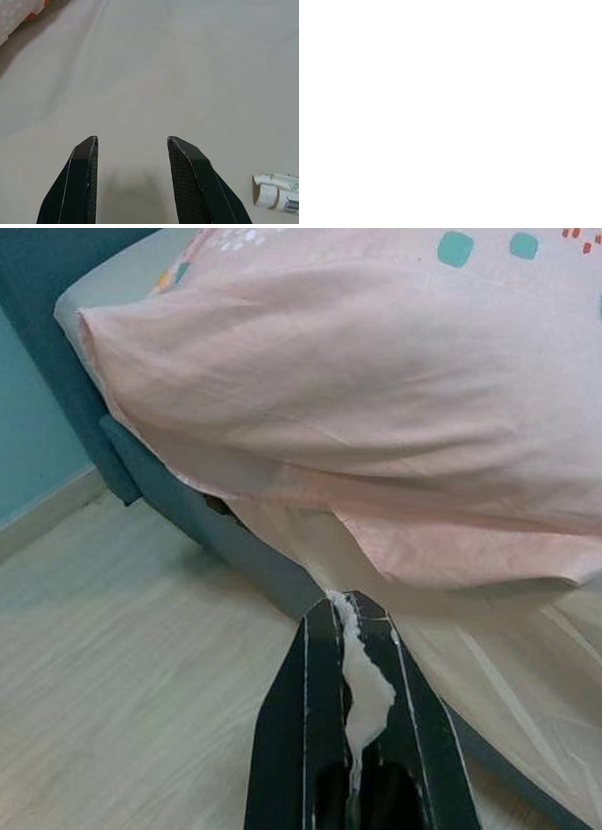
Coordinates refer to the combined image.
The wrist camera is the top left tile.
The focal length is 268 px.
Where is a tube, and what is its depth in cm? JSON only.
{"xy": [289, 195], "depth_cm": 22.5}
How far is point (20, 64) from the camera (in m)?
0.33
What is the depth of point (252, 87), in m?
0.30
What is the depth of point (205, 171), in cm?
8.2
